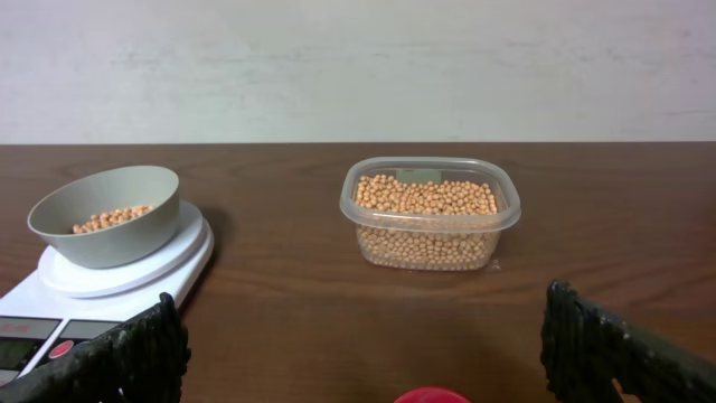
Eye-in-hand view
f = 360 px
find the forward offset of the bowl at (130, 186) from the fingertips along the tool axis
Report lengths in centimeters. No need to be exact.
The bowl at (130, 186): 27 centimeters.
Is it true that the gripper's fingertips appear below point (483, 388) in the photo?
No.
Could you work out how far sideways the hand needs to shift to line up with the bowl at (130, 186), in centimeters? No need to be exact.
Best guess: 23 centimeters to the left.
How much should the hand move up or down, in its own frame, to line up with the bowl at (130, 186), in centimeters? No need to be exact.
Move the gripper 7 centimeters down.
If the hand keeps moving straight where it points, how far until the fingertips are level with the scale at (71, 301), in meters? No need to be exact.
0.16 meters in the pointing direction.
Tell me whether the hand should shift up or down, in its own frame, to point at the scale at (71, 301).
Move down.
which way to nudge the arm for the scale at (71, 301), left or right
Left.
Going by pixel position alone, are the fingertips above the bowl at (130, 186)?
No.
